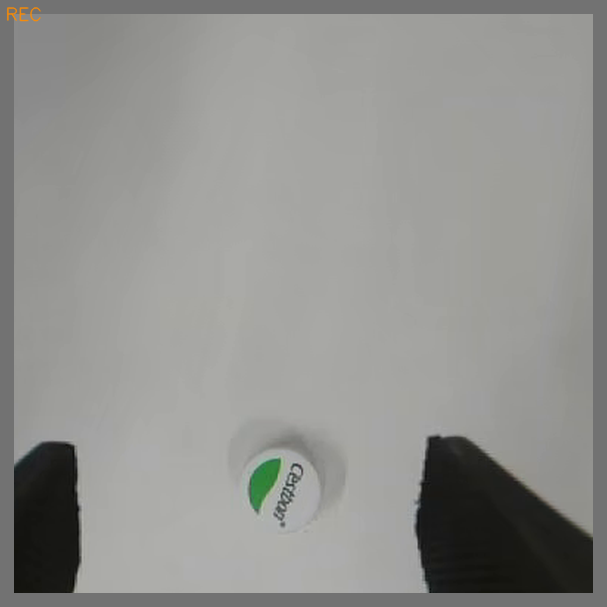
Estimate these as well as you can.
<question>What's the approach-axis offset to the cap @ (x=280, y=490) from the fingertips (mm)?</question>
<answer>112 mm</answer>
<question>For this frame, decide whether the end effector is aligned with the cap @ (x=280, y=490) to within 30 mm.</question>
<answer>No</answer>
